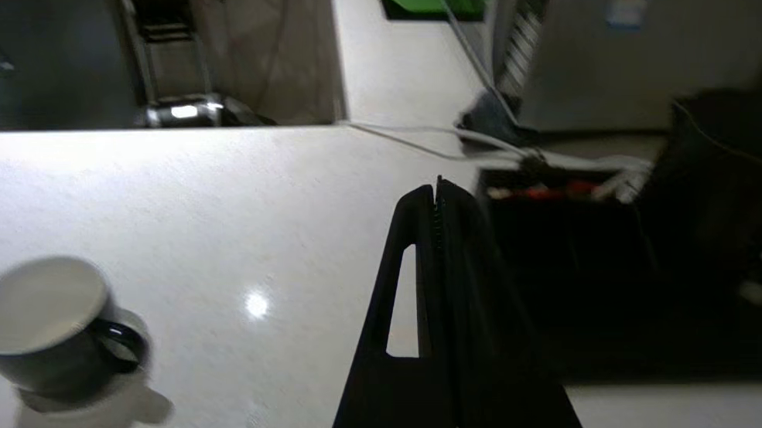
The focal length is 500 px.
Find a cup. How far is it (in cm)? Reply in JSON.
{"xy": [43, 331], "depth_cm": 34.7}
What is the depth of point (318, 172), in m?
0.645
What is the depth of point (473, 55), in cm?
85.4
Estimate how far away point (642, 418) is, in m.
0.405
